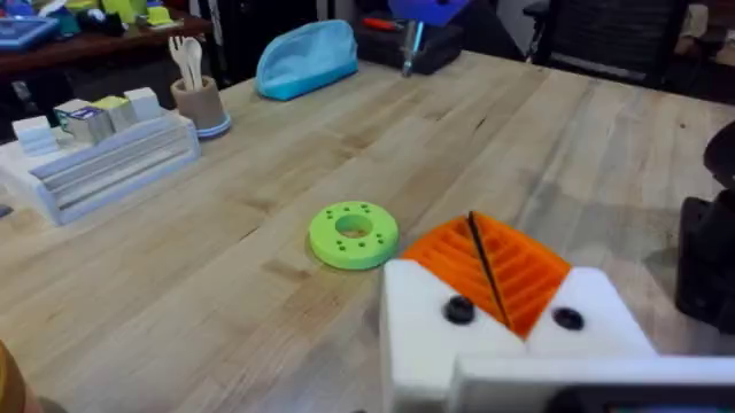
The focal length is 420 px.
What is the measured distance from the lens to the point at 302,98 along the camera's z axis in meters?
0.712

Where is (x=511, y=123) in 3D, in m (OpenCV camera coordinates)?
(0.232, -0.138, 0.658)

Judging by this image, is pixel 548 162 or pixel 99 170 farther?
pixel 548 162

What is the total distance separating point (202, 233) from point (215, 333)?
129mm

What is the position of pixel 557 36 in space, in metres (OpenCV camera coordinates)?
(0.752, -0.680, 1.628)

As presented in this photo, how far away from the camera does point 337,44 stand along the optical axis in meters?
0.753

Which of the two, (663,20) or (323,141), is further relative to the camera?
(663,20)

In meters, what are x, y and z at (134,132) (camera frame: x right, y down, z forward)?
(-0.270, -0.092, 0.492)

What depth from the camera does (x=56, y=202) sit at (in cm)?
43.4

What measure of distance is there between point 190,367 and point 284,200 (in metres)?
0.215

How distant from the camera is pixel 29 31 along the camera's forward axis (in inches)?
47.55

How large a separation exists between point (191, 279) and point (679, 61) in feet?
5.929

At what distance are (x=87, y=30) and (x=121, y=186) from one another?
1.188 metres

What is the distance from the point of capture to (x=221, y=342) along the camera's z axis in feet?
1.082

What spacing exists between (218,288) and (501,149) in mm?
419

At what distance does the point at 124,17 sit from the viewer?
1.389m

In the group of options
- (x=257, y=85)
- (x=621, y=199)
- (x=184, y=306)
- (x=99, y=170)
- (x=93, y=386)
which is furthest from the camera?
(x=257, y=85)

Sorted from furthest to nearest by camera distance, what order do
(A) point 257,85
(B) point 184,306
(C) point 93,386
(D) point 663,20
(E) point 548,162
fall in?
(D) point 663,20 → (A) point 257,85 → (E) point 548,162 → (B) point 184,306 → (C) point 93,386

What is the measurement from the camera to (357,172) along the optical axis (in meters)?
0.530

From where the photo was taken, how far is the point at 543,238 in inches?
17.33

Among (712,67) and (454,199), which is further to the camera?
(712,67)

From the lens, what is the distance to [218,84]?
8.960ft

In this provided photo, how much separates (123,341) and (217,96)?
1.216 feet
